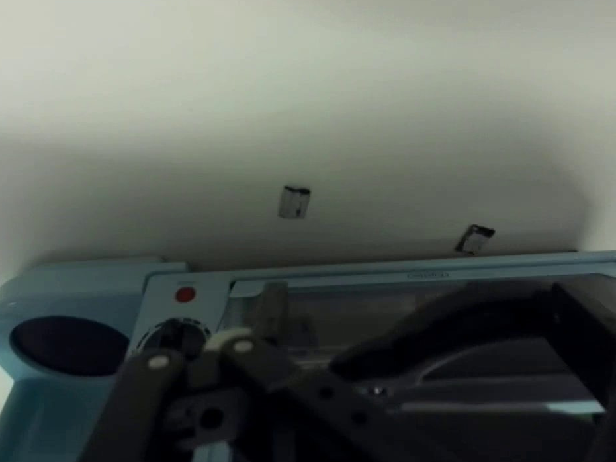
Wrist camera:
Estimate depth: the point at (85, 153). No need to be exact.
Answer:
296 millimetres
Estimate depth: the point at (544, 211). No need to be exact.
Answer:
326 millimetres
Estimate depth: the point at (448, 30). No need to be exact.
Answer:
248 millimetres
Estimate depth: the point at (340, 99). No need to be exact.
Answer:
272 millimetres
Estimate depth: the point at (39, 200). No need to be exact.
Answer:
321 millimetres
Estimate depth: the point at (468, 265). No need to be exact.
Answer:
315 millimetres
Roughly how far is the point at (544, 211) from the point at (340, 99) in the actual scene? No need to be exact.
Answer:
163 millimetres
How far from the camera would you say the point at (562, 275) is? No need to be exact.
Answer:
305 millimetres
